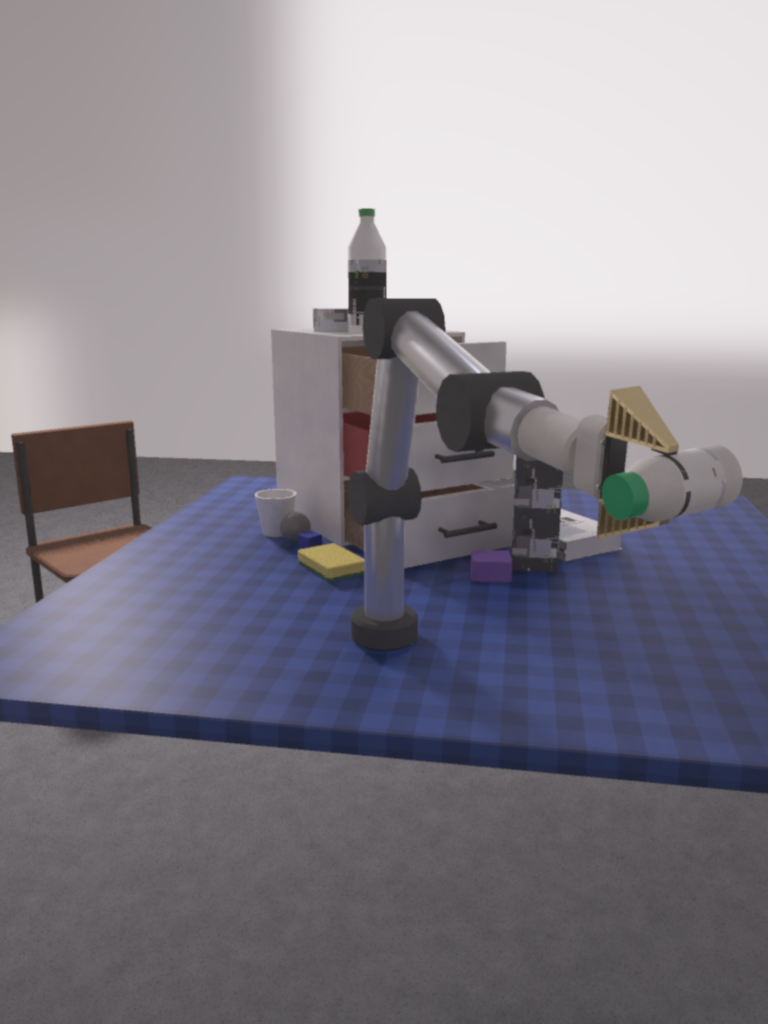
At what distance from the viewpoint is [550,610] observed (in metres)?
1.172

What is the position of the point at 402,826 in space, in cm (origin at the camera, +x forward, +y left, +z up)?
(205.3, -4.7, -79.8)

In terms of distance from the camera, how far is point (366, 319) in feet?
3.029

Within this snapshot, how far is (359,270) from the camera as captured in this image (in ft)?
4.602

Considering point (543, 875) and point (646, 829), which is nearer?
point (543, 875)

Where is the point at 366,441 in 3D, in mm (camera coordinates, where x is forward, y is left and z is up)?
(1353, 29, 118)

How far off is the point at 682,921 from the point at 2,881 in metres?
1.528

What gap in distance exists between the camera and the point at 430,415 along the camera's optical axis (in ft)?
5.224

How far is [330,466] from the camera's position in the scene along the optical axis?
1.453 metres

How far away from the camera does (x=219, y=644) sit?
106.2cm

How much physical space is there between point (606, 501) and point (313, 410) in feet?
3.287

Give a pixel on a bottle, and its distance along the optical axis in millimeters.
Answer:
[674,484], 517 millimeters

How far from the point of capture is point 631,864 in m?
1.917

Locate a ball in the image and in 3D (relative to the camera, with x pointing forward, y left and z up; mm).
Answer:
(294, 526), at (1450, 160, -26)

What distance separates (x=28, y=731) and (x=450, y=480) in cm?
181.7

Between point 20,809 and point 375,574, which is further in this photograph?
point 20,809

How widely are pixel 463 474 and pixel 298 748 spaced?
0.622 metres

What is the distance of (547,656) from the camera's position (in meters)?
1.027

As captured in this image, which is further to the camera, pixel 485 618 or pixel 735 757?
pixel 485 618
